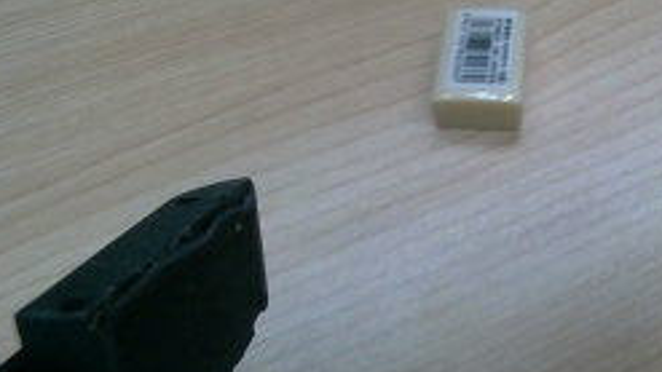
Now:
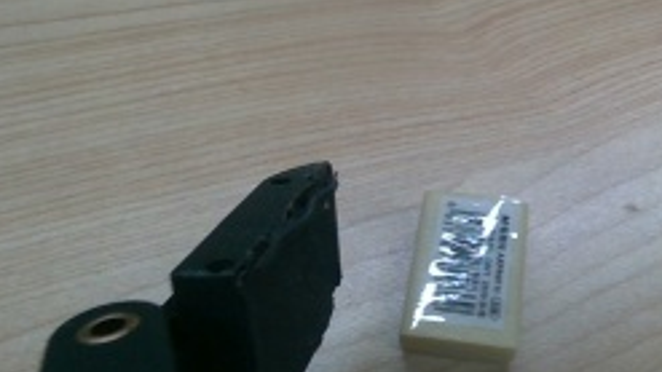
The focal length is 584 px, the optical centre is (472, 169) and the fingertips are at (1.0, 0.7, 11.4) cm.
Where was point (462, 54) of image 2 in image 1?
out of view
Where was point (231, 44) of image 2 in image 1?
out of view
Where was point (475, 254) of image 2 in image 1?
[486, 44]
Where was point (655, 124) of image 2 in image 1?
out of view
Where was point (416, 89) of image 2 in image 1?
out of view
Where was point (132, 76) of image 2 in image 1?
out of view
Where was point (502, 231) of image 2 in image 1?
[506, 28]
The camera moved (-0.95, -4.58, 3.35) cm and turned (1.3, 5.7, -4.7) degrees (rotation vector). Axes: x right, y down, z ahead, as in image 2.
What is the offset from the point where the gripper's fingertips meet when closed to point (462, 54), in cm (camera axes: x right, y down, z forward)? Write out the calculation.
Match in image 1: out of view, so can't triangulate
Estimated depth ≈ 16.3 cm
Right of the camera = (x - centre x) × depth / focal length = (462 - 472) × 16.3 / 584 = -0.3 cm
Down from the camera = (y - centre y) × depth / focal length = (54 - 169) × 16.3 / 584 = -3.2 cm
Offset = (right, down, depth) - fingertips = (-0.3, -3.2, 16.3) - (1.0, 0.7, 11.4) = (-1.3, -3.9, 4.9) cm
Would closing now pinch that exact spot? no
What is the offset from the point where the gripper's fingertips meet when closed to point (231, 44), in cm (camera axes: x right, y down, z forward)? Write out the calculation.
Match in image 1: out of view, so can't triangulate
Estimated depth ≈ 15.9 cm
Right of the camera = (x - centre x) × depth / focal length = (231 - 472) × 15.9 / 584 = -6.6 cm
Down from the camera = (y - centre y) × depth / focal length = (44 - 169) × 15.9 / 584 = -3.4 cm
Offset = (right, down, depth) - fingertips = (-6.6, -3.4, 15.9) - (1.0, 0.7, 11.4) = (-7.6, -4.1, 4.5) cm
Would closing now pinch that exact spot? no
